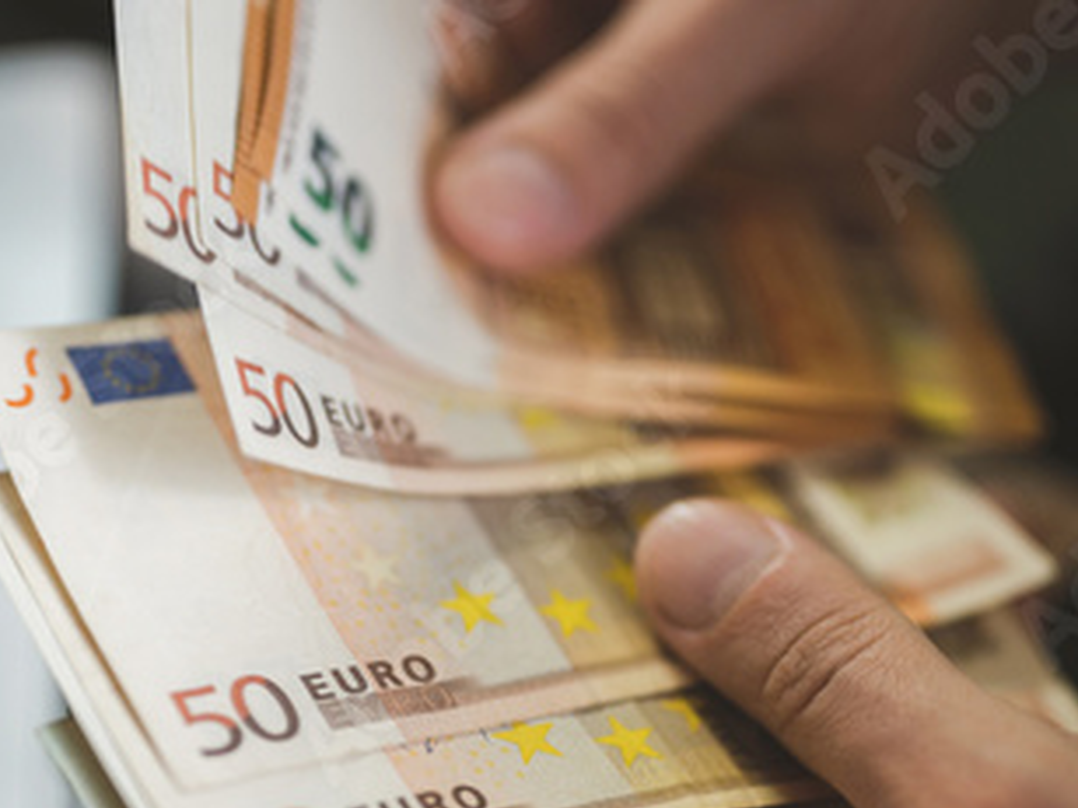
How far off is the 50 euro banknote at (355, 571) from whoever took this picture? A rough figure will do. Write numbers in words.

twenty-two centimetres

